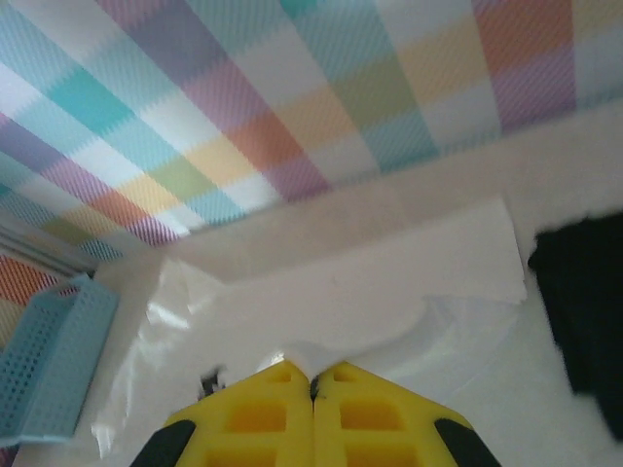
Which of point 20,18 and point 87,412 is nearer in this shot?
point 20,18

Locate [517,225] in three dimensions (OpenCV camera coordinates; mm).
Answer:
(237, -11, 428)

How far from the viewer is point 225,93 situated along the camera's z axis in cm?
50.1

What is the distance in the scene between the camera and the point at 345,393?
0.07m

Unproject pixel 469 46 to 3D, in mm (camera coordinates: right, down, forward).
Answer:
(184, -213, 428)

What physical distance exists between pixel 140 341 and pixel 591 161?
71.6 centimetres

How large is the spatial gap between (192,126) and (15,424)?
26.75 inches

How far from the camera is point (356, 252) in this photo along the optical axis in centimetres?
52.8

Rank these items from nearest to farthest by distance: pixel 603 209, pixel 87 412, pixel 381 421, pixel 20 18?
pixel 381 421 < pixel 603 209 < pixel 20 18 < pixel 87 412

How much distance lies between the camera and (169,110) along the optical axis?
0.53 metres

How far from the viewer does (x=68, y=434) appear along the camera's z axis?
2.078 ft

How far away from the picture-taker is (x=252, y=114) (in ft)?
1.72

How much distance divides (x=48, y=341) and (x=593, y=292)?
96.0cm

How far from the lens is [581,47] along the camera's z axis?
422 mm

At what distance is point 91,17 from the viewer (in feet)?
1.41

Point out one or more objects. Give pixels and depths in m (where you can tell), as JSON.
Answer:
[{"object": "shirt", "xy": [370, 292], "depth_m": 0.484}, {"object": "basket", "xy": [49, 360]}]

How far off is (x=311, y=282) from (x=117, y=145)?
36.7 cm

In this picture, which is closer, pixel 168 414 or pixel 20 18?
pixel 20 18
